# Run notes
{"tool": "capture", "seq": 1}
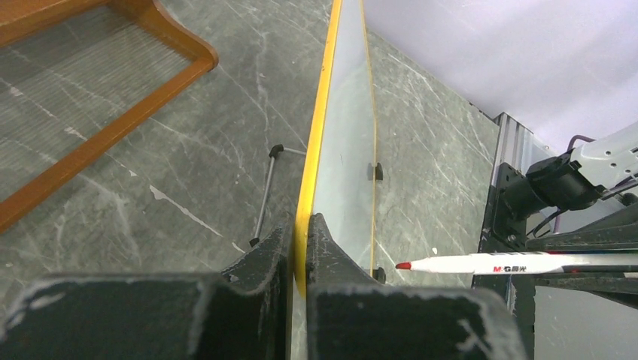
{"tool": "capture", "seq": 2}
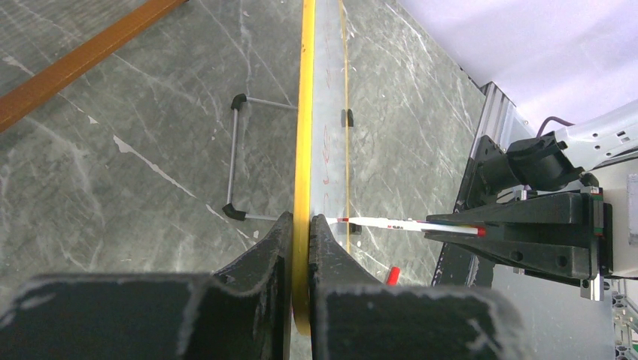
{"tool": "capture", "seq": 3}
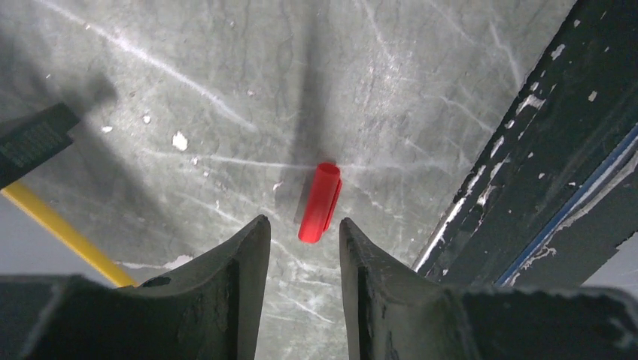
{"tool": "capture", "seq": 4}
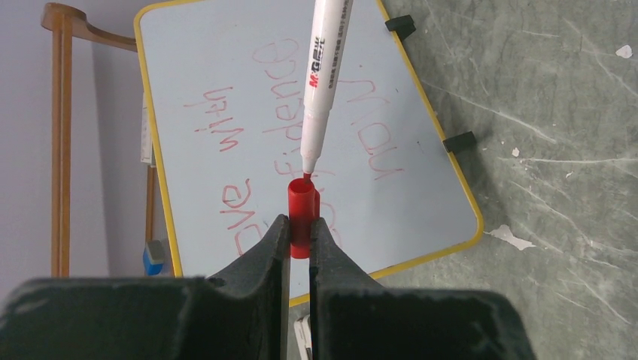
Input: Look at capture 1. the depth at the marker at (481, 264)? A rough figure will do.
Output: approx. 6 inches
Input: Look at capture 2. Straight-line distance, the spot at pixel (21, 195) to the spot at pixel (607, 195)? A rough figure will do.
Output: approx. 18 inches
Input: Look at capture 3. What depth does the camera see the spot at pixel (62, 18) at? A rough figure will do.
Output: approx. 4 inches
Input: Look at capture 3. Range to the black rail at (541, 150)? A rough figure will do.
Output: approx. 6 inches
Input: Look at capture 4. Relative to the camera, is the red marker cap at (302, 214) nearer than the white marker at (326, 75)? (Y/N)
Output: N
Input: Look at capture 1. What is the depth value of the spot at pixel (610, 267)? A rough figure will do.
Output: approx. 6 inches
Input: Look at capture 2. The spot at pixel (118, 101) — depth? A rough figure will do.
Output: approx. 13 inches
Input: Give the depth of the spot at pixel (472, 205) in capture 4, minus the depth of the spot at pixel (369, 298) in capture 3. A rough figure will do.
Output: 10 inches
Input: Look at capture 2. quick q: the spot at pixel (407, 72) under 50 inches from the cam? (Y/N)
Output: Y
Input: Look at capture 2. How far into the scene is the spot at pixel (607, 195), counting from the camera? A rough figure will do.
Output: approx. 9 inches
